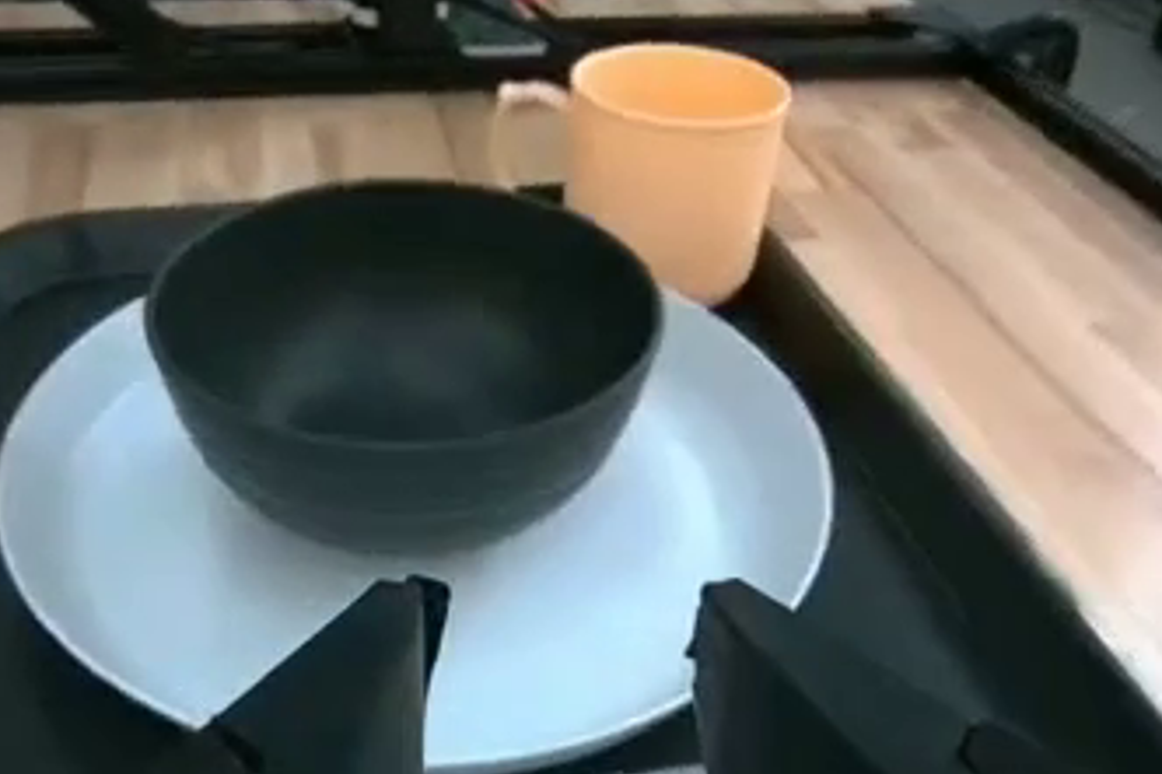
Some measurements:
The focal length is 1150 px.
Operator: Is the bowl @ (x=407, y=323) too wide to fit between gripper fingers opened all the way to 3 in? Answer yes or no.
Robot: Yes
Operator: which way does the cup need to move to get to the bowl @ (x=407, y=323)? left or right?
Robot: Left
Operator: Toward the bowl @ (x=407, y=323) in the image: is the cup moved up or down?
Robot: Down
